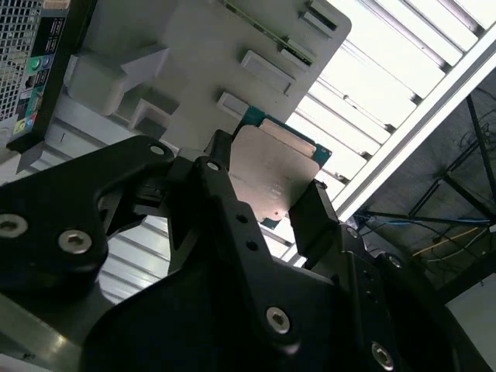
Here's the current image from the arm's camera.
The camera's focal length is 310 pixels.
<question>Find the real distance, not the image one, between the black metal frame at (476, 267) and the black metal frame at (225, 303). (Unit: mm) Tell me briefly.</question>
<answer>Around 1814 mm.</answer>
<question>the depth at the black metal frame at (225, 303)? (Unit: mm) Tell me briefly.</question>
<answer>About 68 mm.</answer>
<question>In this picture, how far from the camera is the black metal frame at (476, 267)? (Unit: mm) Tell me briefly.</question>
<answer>Its depth is about 1456 mm.</answer>
